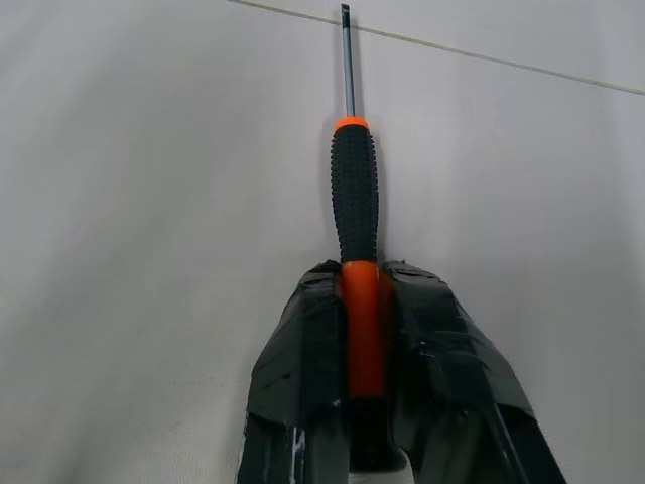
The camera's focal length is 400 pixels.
The camera depth at pixel (375, 451) is 7.7 centimetres.
The camera sees pixel (99, 374) at a depth of 9.2 centimetres.
Going straight from pixel (99, 374) to pixel (42, 278) covers 3.0 centimetres.
The camera sees pixel (19, 375) at a depth of 9.1 centimetres.
From where the picture was taken, pixel (377, 277) is about 9.5 centimetres away.
